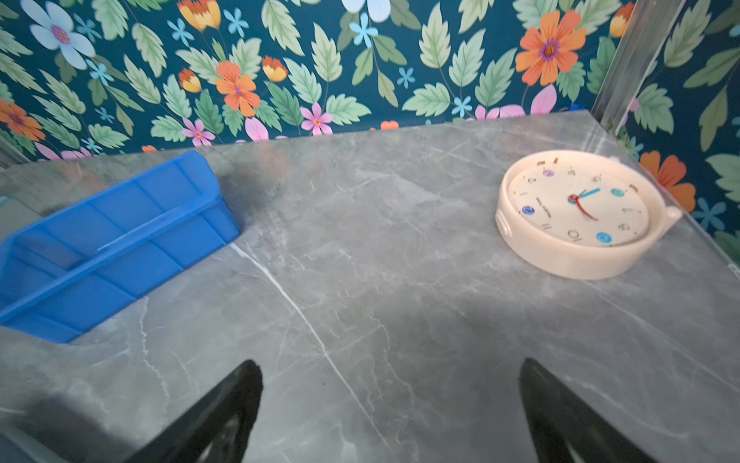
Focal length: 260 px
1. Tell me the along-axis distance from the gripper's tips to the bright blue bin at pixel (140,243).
Approx. 0.150 m.
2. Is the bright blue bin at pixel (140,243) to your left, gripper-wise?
yes
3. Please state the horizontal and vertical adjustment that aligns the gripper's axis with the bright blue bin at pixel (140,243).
0.227 m to the left, 0.039 m down.
